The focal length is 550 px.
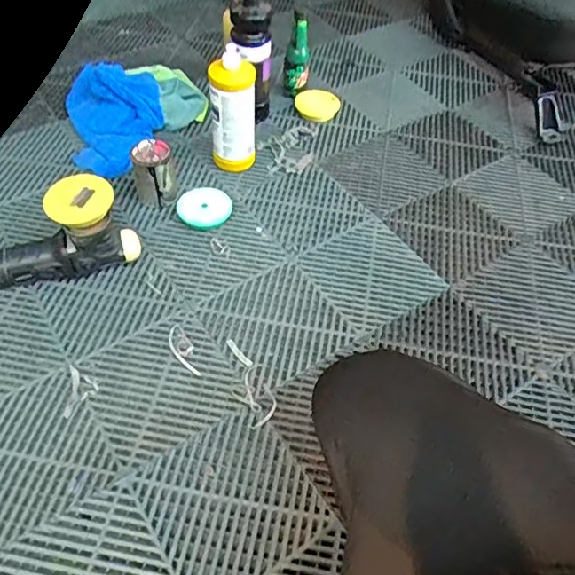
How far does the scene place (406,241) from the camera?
39.16 inches

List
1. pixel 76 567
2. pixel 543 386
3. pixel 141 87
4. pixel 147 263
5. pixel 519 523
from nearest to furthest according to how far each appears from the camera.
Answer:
1. pixel 519 523
2. pixel 76 567
3. pixel 543 386
4. pixel 147 263
5. pixel 141 87

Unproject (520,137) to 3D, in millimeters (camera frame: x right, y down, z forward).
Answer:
(505, -326, 1184)

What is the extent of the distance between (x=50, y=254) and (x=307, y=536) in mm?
561

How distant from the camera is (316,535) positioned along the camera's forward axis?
678 mm

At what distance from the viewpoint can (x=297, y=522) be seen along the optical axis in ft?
2.265

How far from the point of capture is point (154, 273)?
917 millimetres

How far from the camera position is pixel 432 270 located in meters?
0.955

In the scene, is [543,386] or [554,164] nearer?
[543,386]

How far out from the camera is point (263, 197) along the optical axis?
1043mm

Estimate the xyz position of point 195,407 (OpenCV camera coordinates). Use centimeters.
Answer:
(-12.9, 16.9, 77.7)

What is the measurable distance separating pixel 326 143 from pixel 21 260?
62.7cm

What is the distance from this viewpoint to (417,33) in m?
1.457

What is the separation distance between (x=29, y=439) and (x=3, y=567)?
15.4cm

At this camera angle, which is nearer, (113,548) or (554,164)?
(113,548)

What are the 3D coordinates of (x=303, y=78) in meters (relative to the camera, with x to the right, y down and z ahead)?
(0.036, -0.460, 1.205)

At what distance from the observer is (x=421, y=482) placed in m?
0.424

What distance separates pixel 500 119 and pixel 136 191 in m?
0.789

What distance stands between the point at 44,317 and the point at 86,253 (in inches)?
4.62

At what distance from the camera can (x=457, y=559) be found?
0.390m

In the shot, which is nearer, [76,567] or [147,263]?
[76,567]

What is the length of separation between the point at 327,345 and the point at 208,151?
50.3 cm

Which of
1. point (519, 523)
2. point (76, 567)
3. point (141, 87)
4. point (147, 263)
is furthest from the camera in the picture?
point (141, 87)
